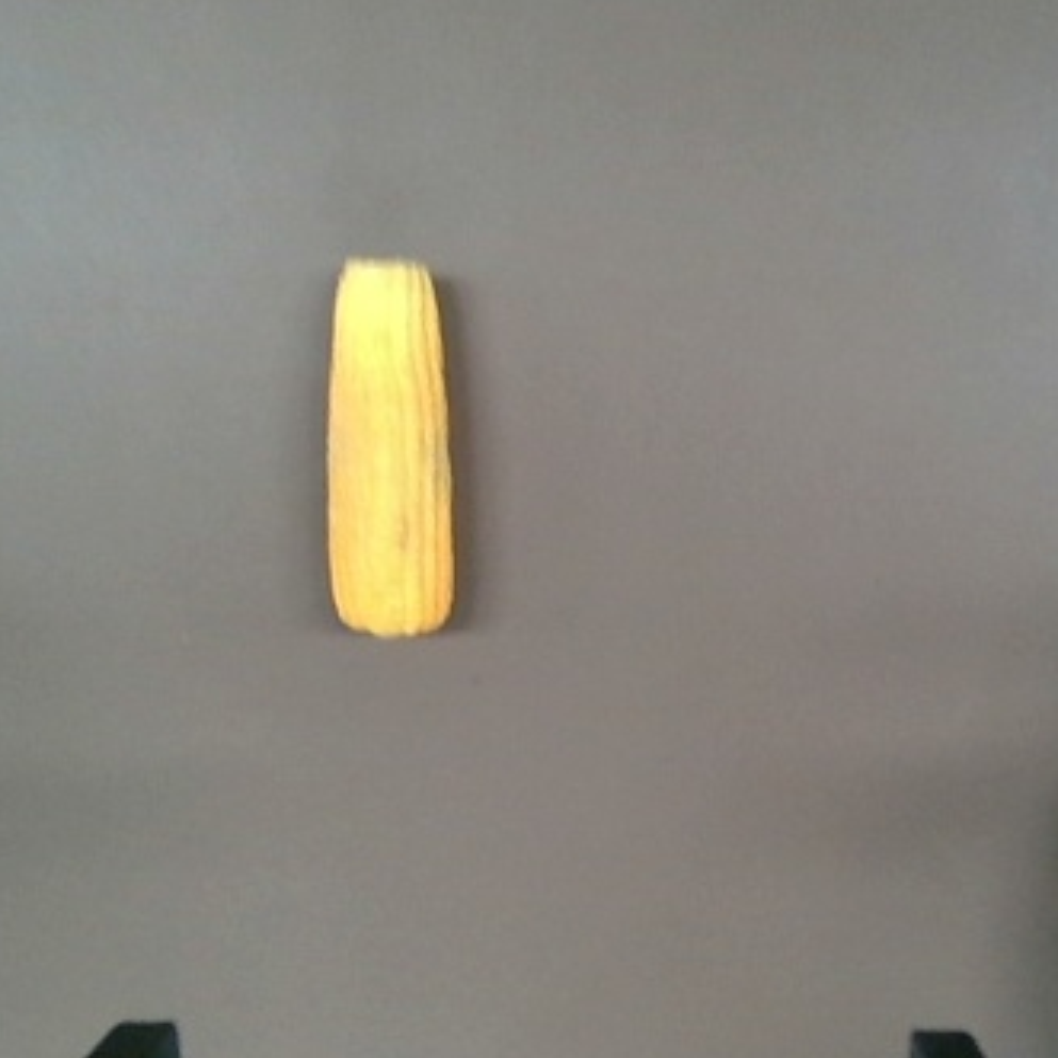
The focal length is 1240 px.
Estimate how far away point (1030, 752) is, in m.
0.58
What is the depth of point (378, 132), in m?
0.52
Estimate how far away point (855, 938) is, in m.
0.60
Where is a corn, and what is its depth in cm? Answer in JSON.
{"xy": [385, 445], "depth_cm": 49.3}
